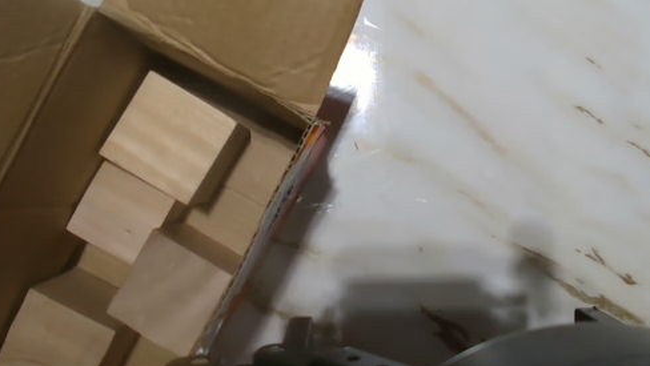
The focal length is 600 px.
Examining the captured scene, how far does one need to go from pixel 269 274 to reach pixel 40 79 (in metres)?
0.207

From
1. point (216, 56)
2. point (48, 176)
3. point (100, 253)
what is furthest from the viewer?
point (100, 253)

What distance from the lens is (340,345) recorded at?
1.403 feet

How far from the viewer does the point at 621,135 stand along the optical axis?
419mm

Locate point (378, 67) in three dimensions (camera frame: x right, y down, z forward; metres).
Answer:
(0.038, -0.082, 0.422)

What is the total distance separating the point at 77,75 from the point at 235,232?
0.530 ft

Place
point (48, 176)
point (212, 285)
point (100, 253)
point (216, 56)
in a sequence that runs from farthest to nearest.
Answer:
point (100, 253) → point (212, 285) → point (48, 176) → point (216, 56)

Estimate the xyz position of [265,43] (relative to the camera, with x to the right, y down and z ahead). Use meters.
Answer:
(-0.026, -0.063, 0.269)

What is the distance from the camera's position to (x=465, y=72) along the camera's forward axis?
421 millimetres

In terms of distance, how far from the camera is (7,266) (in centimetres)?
32.9

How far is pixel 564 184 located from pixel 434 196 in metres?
0.091

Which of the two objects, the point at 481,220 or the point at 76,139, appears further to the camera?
the point at 481,220

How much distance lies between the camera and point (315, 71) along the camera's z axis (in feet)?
0.894

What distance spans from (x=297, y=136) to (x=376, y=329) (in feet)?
0.483

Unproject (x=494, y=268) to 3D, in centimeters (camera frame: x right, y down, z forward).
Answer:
(12.0, 6.0, 42.4)

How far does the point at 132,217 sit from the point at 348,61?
0.586 ft

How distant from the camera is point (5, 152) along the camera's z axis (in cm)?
27.4

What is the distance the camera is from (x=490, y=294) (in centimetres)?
42.4

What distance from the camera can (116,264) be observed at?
42.4cm

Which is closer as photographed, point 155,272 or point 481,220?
point 155,272

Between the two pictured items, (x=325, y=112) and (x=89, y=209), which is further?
(x=325, y=112)

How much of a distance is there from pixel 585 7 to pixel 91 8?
323mm

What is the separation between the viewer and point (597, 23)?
1.371 ft
